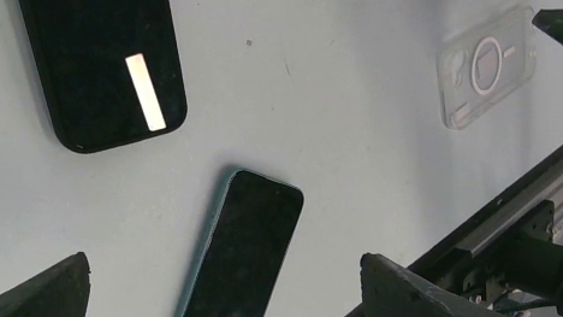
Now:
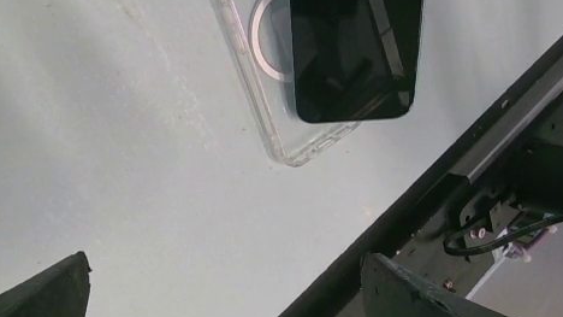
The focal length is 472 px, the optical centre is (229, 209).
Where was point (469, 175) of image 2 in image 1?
[472, 250]
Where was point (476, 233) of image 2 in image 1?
[474, 299]
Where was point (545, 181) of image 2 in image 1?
[528, 266]
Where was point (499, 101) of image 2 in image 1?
[496, 200]
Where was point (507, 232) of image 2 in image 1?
[492, 307]
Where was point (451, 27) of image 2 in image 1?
[474, 133]
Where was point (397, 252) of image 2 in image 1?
hidden
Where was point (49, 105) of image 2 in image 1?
[228, 119]
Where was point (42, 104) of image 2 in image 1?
[224, 117]
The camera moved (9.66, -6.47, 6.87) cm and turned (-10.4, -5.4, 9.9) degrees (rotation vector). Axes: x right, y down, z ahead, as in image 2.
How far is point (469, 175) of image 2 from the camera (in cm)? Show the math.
In image 1: (472, 250)
Lens distortion: small
With the camera's turn undone = (472, 250) rotated by (10.4, 5.4, -9.9) degrees = (530, 115)
Shift in x = 530 - 469 = 61 px
Pixels from centre = 530 - 229 = 301 px
Depth = (focal length * move right - pixels from centre * move ahead) / shift = (472 * 9.66 - 301 * 6.87) / 61 = (4559.52 - 2067.87) / 61 = 2491.65 / 61 = 40.8 cm
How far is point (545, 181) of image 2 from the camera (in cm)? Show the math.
In image 1: (528, 266)
Lens distortion: small
With the camera's turn undone = (528, 266) rotated by (10.4, 5.4, -9.9) degrees = (594, 121)
Shift in y = 121 - 181 = -60 px
Pixels from centre = 121 - 209 = -88 px
Depth = (focal length * move down - pixels from centre * move ahead) / shift = (472 * (-6.47) - (-88) * 6.87) / (-60) = (-3053.84 - (-604.56)) / (-60) = -2449.28 / (-60) = 40.8 cm
